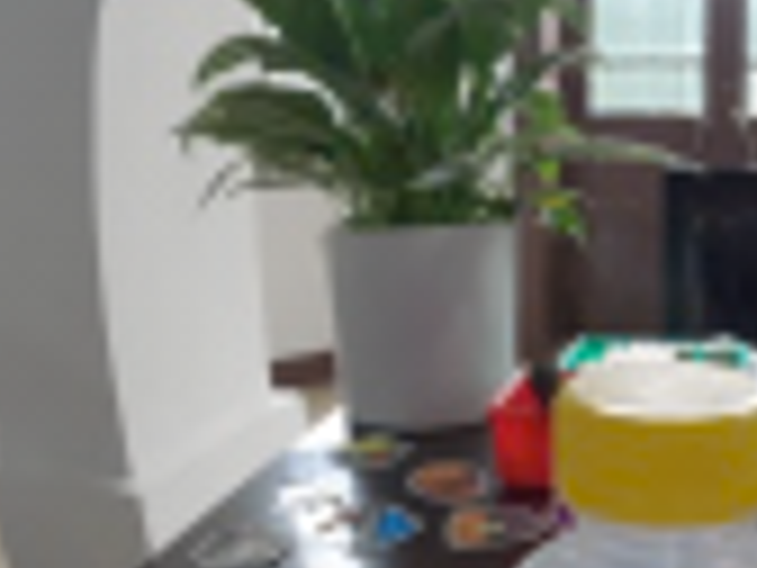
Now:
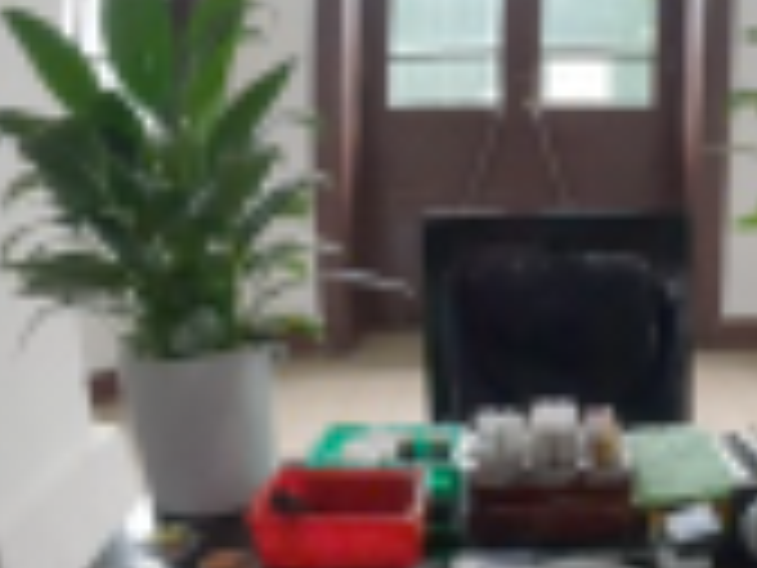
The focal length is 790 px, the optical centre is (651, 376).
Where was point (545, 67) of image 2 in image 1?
[751, 77]
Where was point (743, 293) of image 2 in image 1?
out of view
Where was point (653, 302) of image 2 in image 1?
out of view
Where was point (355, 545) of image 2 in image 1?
hidden
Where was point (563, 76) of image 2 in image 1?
out of view
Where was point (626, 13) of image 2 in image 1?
out of view
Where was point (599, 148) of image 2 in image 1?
out of view
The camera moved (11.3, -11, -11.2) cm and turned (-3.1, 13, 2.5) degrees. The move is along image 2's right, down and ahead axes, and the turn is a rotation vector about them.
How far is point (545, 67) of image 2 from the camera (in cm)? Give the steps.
Same point in image 1: (751, 77)
Lens distortion: too large to triangulate
Depth ≈ 351.3 cm
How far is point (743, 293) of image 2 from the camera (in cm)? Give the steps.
Same point in image 1: out of view, so can't triangulate
Depth ≈ 362.5 cm
